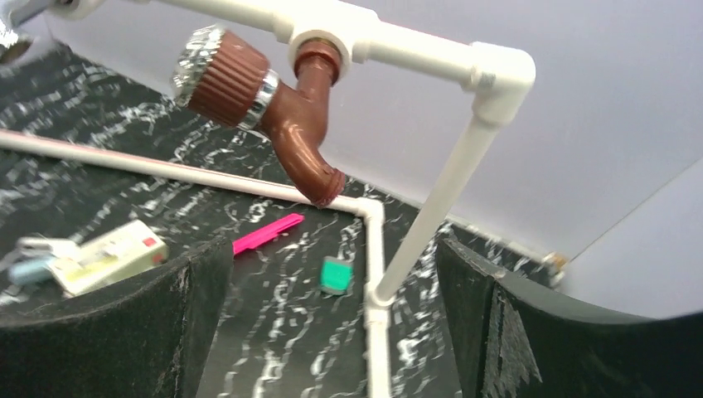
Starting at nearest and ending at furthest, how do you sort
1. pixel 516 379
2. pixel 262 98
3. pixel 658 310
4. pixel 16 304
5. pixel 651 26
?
pixel 516 379, pixel 262 98, pixel 16 304, pixel 651 26, pixel 658 310

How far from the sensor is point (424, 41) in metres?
0.239

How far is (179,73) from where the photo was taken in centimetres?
13.7

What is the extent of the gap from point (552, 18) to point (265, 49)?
17.74 inches

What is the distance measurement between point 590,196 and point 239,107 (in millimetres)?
661

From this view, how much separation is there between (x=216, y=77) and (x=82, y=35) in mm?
855

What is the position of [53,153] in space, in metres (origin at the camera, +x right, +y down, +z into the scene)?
(-0.467, -0.076, 0.555)

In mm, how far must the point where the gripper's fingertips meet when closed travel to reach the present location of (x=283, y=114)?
61

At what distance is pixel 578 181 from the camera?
0.610m

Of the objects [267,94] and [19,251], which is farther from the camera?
[19,251]

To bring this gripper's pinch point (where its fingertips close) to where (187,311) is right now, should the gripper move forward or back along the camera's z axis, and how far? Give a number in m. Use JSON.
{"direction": "back", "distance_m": 0.042}

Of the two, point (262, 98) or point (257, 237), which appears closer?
point (262, 98)

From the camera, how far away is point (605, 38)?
0.474 metres

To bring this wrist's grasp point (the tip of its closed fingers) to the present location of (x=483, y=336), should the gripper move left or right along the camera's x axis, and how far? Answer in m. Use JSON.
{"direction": "right", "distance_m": 0.044}

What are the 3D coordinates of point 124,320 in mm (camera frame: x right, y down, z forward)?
(-50, 26, 78)

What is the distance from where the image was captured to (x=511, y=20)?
49.6cm

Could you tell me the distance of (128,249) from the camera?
447 mm

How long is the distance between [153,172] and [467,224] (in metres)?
0.573

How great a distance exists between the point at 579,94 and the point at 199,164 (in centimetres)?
62.4

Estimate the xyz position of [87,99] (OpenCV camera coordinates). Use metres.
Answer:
(-0.500, -0.196, 0.671)

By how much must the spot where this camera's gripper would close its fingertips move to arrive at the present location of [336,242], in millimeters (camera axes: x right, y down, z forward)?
(-17, 48, 448)

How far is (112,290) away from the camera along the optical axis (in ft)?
0.293

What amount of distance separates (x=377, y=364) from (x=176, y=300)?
1.322 ft

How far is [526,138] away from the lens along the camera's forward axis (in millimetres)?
594

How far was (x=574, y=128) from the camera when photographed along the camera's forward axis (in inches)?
21.99

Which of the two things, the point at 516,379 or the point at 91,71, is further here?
the point at 91,71

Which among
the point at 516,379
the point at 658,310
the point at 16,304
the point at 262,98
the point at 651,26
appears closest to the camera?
the point at 516,379
